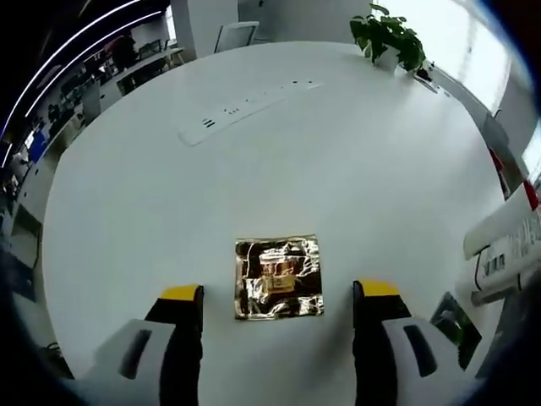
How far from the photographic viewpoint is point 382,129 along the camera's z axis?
220 millimetres

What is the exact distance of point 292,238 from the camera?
139 millimetres

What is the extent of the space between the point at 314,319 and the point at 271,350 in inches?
1.52

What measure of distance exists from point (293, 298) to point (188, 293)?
0.072 m

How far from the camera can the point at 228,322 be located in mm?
105

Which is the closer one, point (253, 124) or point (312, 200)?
point (312, 200)

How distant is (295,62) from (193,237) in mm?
521

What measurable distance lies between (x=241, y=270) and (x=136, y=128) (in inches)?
12.96

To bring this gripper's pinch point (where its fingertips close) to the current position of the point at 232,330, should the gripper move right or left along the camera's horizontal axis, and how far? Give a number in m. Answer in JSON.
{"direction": "left", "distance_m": 0.028}

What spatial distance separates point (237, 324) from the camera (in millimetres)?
105

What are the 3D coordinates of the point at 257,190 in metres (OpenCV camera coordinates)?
(-0.016, -0.011, 0.163)

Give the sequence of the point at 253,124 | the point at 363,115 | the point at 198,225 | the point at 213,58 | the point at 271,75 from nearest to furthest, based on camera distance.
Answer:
the point at 198,225 < the point at 253,124 < the point at 363,115 < the point at 271,75 < the point at 213,58

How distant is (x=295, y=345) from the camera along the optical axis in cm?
9.6

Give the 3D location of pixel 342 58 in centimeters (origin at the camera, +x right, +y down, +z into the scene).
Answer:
(26.6, -55.9, 49.0)

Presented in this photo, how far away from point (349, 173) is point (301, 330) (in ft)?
0.498

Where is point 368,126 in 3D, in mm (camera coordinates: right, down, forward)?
(139, -113, 222)

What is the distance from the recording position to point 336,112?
0.778 ft

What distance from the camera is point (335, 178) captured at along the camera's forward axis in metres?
0.169

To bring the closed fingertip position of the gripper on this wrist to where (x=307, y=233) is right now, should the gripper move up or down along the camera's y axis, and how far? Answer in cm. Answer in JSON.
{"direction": "up", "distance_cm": 2.6}

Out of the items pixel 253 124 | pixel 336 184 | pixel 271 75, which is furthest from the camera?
pixel 271 75

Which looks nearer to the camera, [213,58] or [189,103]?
[189,103]

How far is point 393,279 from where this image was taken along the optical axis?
0.116m

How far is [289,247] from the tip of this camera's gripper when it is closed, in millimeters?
24

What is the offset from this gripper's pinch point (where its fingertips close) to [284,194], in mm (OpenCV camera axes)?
(11, -57, 36)

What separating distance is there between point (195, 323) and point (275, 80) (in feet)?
1.275

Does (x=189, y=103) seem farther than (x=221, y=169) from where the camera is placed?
Yes

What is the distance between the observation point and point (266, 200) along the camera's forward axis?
0.516ft
